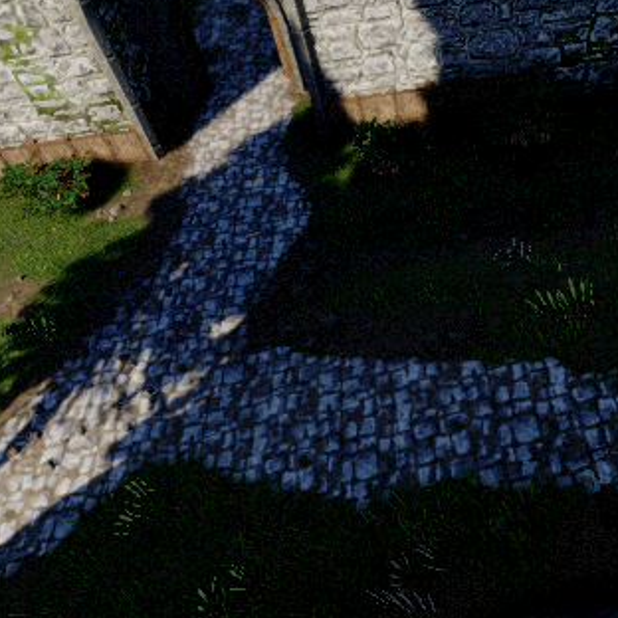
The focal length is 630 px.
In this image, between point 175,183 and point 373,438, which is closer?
point 373,438

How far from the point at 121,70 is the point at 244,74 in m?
5.21

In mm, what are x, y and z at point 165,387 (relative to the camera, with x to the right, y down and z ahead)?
(-2809, 1626, 14039)

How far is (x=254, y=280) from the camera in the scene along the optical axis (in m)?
15.4

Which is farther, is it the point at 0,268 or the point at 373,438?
the point at 0,268

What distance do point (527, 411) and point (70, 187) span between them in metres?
13.7

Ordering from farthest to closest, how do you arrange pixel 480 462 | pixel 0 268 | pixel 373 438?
pixel 0 268 > pixel 373 438 > pixel 480 462

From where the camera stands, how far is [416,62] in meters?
16.9

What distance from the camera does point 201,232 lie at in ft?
55.8

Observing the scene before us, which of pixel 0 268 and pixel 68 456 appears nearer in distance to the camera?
pixel 68 456

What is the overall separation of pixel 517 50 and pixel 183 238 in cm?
1018

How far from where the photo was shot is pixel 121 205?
18.4 m

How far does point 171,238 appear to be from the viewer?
56.2ft

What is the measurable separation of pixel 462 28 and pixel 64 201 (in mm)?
11288

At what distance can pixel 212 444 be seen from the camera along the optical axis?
12.7 meters

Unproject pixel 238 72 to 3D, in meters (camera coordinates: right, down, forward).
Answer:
(-2.13, -7.89, 21.98)

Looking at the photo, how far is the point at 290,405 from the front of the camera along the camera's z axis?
41.2ft

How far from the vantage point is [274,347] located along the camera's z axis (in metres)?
13.9

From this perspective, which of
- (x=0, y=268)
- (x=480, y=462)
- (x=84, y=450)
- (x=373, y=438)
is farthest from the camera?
(x=0, y=268)

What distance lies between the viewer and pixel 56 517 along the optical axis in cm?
1271

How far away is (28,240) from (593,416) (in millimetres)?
15035

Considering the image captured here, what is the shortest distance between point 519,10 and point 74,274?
1307cm

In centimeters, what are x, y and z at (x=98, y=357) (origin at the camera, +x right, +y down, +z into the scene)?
(-439, 106, 1506)
